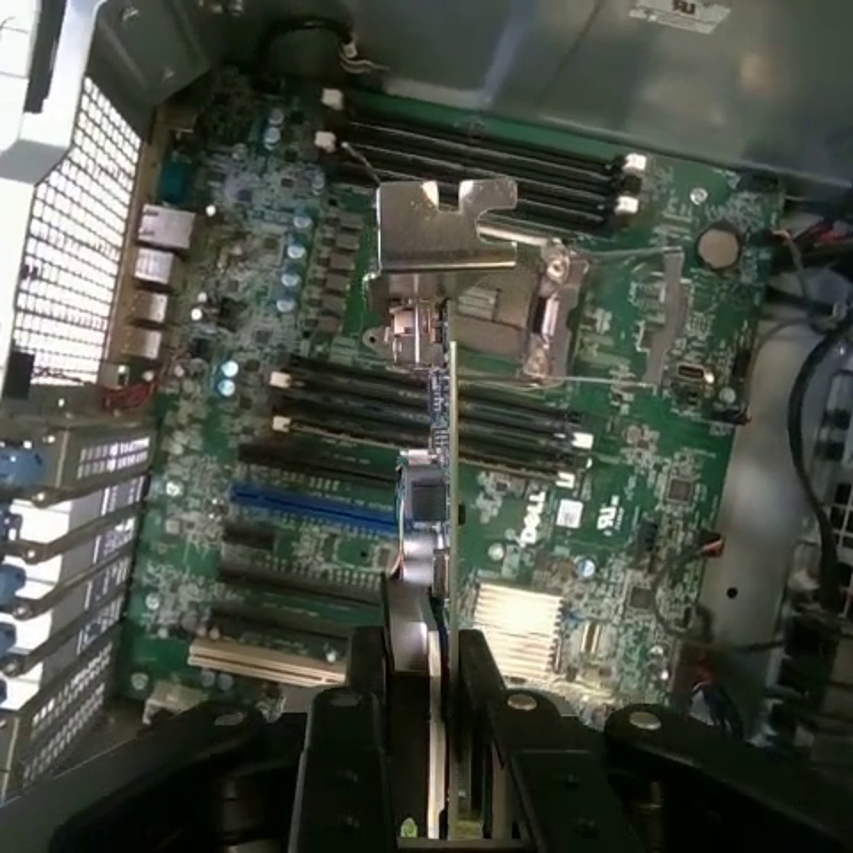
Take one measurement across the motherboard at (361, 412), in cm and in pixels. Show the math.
Physical size ≈ 28.4 cm
Opposite edges: (161, 385), (726, 464)
Size in the image = √((726 - 161)² + (464 - 385)²) = 570 px
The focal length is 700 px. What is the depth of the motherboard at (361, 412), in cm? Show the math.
Depth = focal length · physical size / size in the image = 700 · 28.4 / 570 = 34.9 cm
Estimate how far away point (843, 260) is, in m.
0.344
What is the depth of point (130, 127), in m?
0.287
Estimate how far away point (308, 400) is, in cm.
34.1
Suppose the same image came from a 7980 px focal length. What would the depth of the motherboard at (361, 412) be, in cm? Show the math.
Depth = focal length · physical size / size in the image = 7980 · 28.4 / 570 = 397.6 cm
